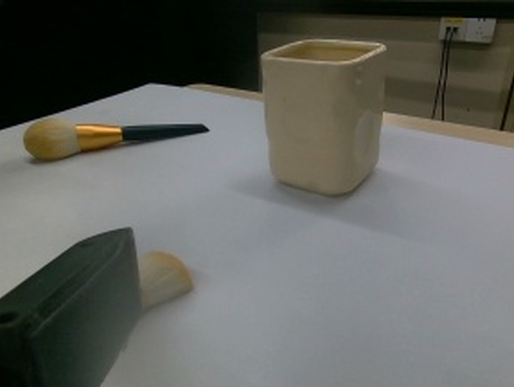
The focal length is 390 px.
In the camera's view, which way would the cream square cup need to slide to line up with the gold ferrule: right or left?
=> left
Moving a pointer rightward across the image, is the gold ferrule reached after the cream square cup?
=> no
Which of the cream square cup or the gold ferrule would a ball rolled straight from the camera at constant speed hit first, if aimed at each in turn?
=> the cream square cup
A time-of-flight sensor at the camera times light round trips. Which gives the longer round trip: the cream square cup or the gold ferrule?
=> the gold ferrule
